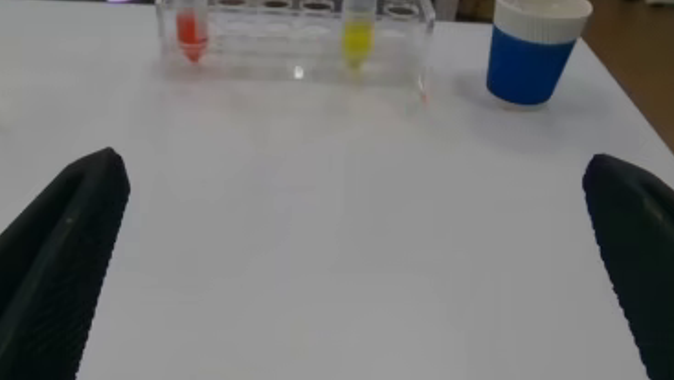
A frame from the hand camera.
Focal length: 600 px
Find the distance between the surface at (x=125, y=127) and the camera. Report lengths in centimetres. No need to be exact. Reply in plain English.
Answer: The distance from the camera to the surface at (x=125, y=127) is 48 cm.
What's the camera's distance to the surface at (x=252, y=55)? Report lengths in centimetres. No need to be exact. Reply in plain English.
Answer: Relative to the camera, the surface at (x=252, y=55) sits at a depth of 56 cm.
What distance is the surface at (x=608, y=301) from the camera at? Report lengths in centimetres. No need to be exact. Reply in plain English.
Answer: The surface at (x=608, y=301) lies at roughly 37 cm from the camera.
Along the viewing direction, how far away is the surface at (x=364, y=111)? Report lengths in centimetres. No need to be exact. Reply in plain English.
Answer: The surface at (x=364, y=111) appears at a camera distance of 53 cm.
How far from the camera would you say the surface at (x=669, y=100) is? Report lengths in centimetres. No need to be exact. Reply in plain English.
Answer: The camera sees the surface at (x=669, y=100) at a depth of 215 cm.
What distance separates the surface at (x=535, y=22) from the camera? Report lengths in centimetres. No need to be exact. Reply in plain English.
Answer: From the viewpoint of this photo, the surface at (x=535, y=22) is 50 cm away.
